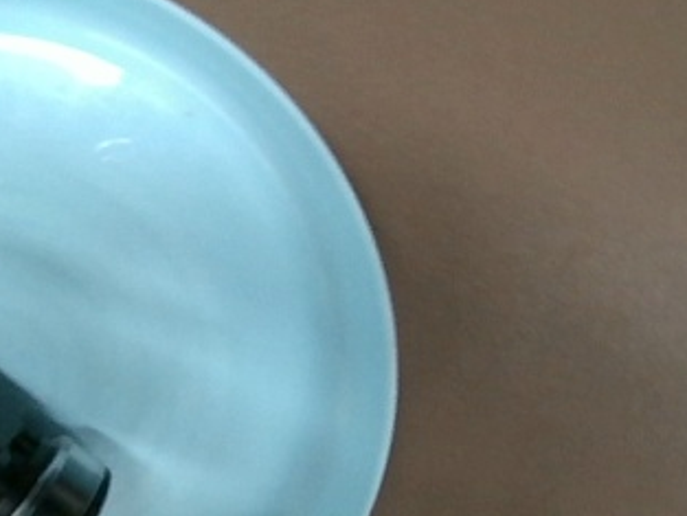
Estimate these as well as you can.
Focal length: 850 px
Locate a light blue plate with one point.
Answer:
(104, 108)
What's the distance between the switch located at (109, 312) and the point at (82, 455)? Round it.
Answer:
Switch not visible
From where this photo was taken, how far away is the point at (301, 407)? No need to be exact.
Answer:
199 millimeters
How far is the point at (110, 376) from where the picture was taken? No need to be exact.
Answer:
195 millimeters
